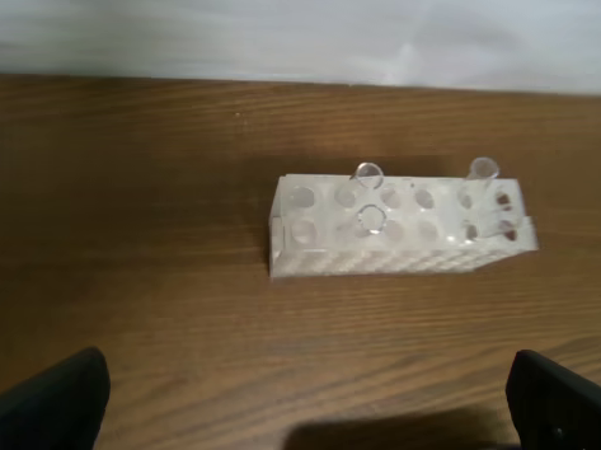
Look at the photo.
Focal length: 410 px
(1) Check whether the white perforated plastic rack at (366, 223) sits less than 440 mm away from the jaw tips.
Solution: Yes
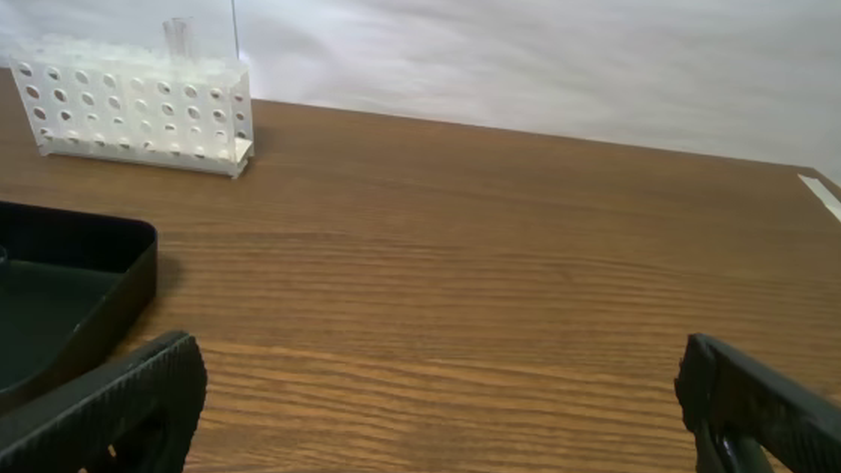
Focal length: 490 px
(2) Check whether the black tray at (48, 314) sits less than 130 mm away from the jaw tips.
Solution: No
